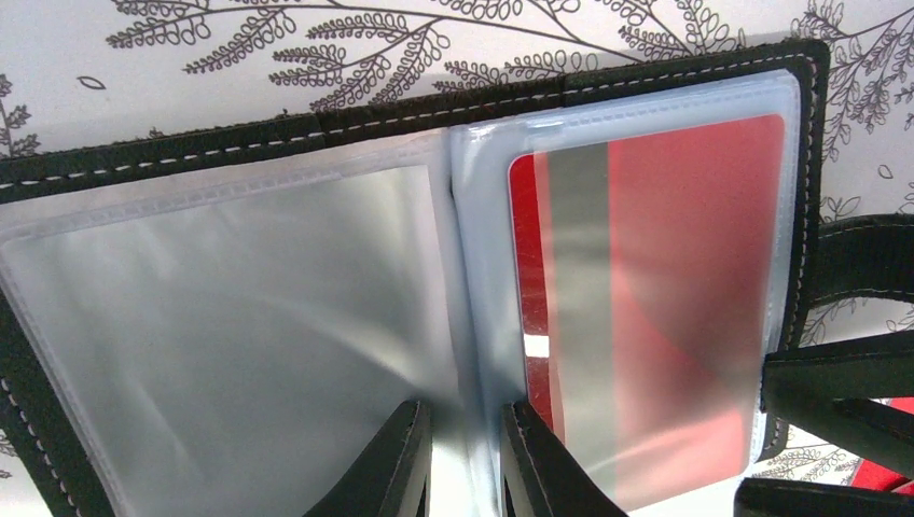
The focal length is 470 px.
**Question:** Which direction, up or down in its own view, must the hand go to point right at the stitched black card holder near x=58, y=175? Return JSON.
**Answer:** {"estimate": "up"}

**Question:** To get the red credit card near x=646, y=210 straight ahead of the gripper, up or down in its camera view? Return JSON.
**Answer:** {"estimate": "up"}

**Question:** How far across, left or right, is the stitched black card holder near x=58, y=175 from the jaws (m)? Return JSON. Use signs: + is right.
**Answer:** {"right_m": -0.062}

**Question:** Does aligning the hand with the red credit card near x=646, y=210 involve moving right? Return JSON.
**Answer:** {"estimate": true}

